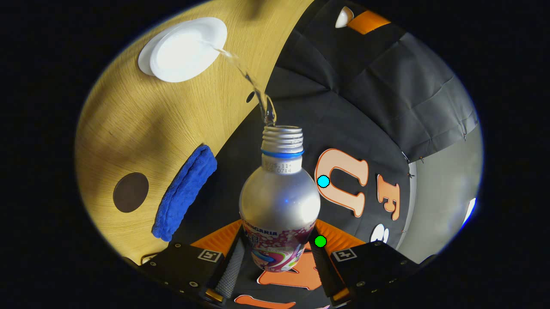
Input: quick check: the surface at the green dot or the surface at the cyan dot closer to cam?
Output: The surface at the green dot
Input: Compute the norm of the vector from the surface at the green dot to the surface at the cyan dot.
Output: 45.3 centimeters
